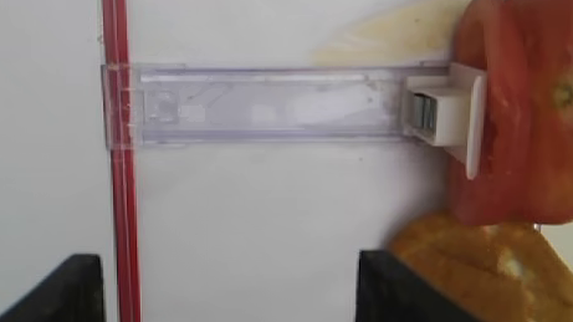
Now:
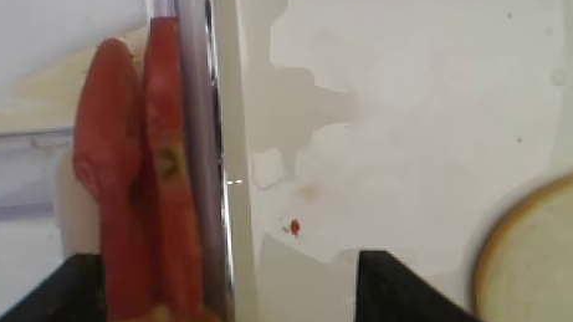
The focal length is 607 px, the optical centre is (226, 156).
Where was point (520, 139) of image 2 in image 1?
out of view
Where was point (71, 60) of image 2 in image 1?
[412, 8]
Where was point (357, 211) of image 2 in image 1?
out of view
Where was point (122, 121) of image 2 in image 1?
[527, 57]
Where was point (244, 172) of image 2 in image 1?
hidden
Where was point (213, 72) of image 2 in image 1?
hidden
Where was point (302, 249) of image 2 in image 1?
out of view
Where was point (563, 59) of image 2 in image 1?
out of view
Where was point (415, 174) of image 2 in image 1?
out of view
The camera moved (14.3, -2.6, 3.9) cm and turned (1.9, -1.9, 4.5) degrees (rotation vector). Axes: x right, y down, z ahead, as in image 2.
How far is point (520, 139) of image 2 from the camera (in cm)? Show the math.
Same point in image 1: out of view, so can't triangulate
Depth ≈ 23.2 cm
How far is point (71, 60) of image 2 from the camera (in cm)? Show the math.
Same point in image 1: (412, 8)
Lens distortion: small
Without the rotation = (412, 8) rotated by (-1.9, 1.9, -4.5) degrees = (421, 13)
Shift in x = 421 − 71 = 350 px
Pixels from centre = 421 − 226 = 195 px
Depth = (focal length × move right − pixels from centre × move ahead) / shift = (607 × 14.3 − 195 × 3.9) / 350 = (8680.1 − 760.5) / 350 = 7919.6 / 350 = 22.6 cm
